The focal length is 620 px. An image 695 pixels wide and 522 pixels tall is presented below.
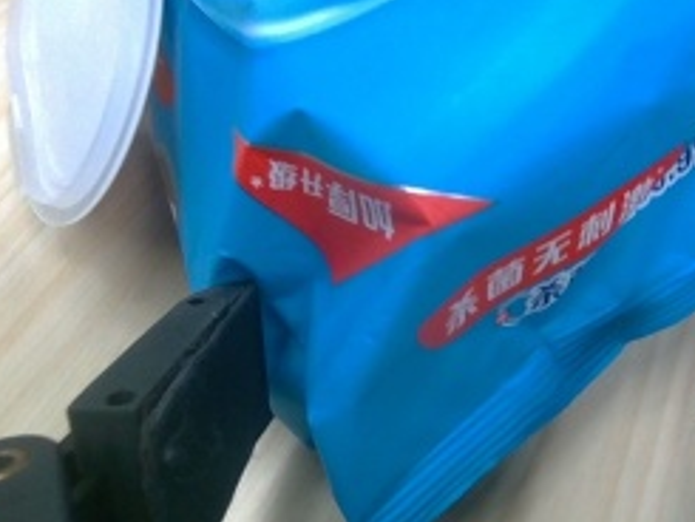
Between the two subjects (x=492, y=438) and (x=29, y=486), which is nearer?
(x=29, y=486)

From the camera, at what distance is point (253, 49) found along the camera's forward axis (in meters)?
0.08

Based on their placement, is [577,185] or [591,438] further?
[591,438]

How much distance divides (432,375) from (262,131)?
0.126 ft

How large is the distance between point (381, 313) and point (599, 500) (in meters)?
0.08

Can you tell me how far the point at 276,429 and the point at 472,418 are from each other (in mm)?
57

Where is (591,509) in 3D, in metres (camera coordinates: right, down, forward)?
(0.052, 0.053, 0.123)

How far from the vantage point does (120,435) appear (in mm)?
65

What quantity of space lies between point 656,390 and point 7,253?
155 millimetres

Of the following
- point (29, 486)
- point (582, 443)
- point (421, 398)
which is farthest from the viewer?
point (582, 443)

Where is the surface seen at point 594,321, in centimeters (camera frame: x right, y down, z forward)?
(3.8, 0.9, 9.0)

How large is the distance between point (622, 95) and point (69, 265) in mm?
125

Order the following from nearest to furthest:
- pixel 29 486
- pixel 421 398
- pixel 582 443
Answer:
pixel 29 486 → pixel 421 398 → pixel 582 443

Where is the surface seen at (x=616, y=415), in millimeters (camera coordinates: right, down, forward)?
(62, 36, 134)

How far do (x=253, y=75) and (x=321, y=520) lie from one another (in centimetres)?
8.7

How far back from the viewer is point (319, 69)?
0.08 metres

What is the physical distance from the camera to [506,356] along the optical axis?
0.09m

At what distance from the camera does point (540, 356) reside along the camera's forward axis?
0.09m

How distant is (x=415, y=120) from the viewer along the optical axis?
73mm

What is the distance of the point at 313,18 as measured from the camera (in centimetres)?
8.1

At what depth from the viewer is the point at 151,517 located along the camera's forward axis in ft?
0.22

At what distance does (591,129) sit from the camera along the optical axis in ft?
0.28

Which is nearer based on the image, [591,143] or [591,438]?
[591,143]
